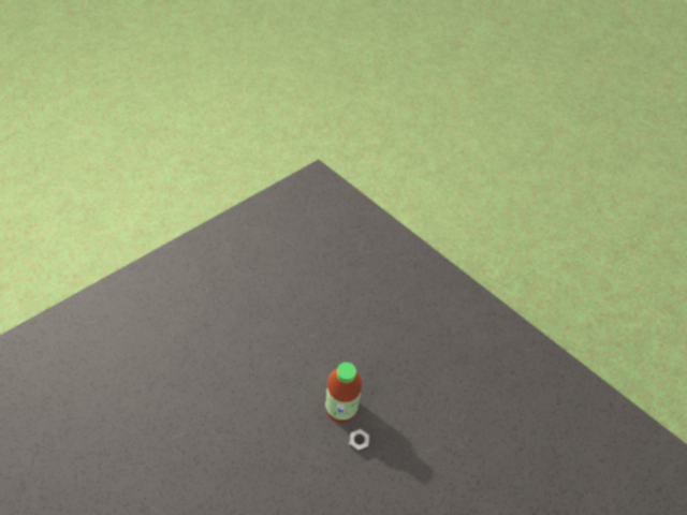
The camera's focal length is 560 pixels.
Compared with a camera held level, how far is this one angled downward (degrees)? 50
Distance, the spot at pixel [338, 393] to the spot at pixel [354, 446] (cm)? 11.0
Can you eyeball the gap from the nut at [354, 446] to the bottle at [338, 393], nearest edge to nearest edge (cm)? 2.7
